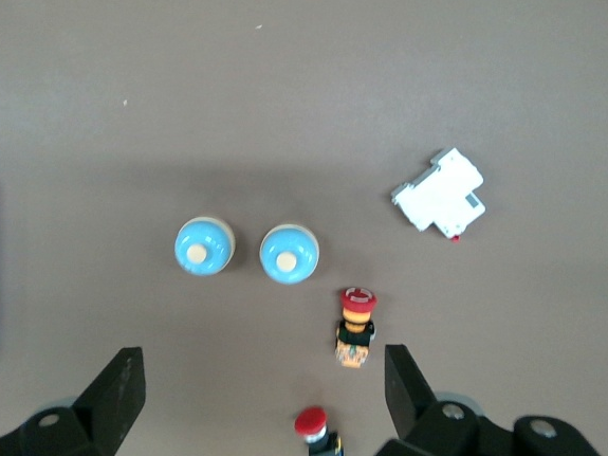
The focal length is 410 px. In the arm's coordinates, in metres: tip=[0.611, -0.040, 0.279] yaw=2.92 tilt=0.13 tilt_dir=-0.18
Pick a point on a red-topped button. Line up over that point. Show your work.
Red-topped button: pixel (311, 421)
Going straight down, the gripper lands at: (311, 226)
Offset right in the picture ≈ -0.001 m
Offset up in the picture ≈ -0.218 m
Picture right, in the arm's axes = (cos(yaw), sin(yaw)) = (cos(2.92), sin(2.92)) = (-0.976, 0.220)
Picture up, in the arm's axes = (-sin(yaw), cos(yaw)) = (-0.220, -0.976)
Move = offset right × picture right + offset up × picture up = -0.001 × (-0.976, 0.220) + (-0.218) × (-0.220, -0.976) = (0.049, 0.213) m
Goal = tip + move = (0.611, -0.040) + (0.049, 0.213) = (0.660, 0.173) m
Distance to move = √(0.049² + 0.213²) = 0.219 m
Lined up already (within 0.02 m)? 0.219 ≥ 0.02, so no
